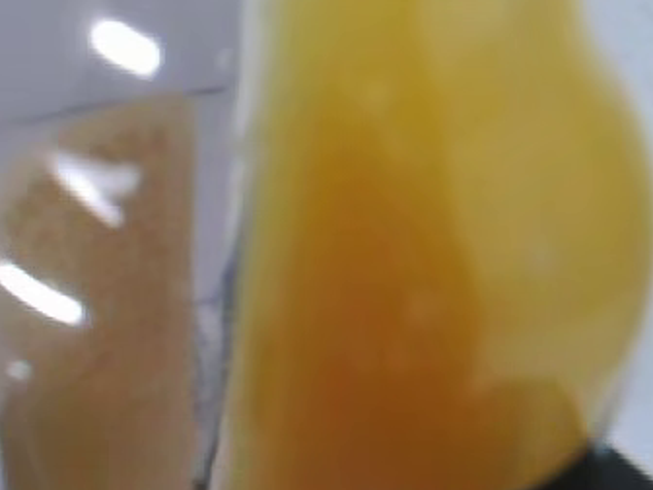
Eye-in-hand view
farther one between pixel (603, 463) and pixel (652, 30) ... pixel (652, 30)
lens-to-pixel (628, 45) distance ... 246 millimeters
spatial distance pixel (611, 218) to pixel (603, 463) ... 168 millimeters
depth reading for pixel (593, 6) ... 255 millimeters
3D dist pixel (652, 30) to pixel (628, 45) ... 9 millimeters
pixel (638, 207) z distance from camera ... 249 millimeters
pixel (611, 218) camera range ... 255 millimeters
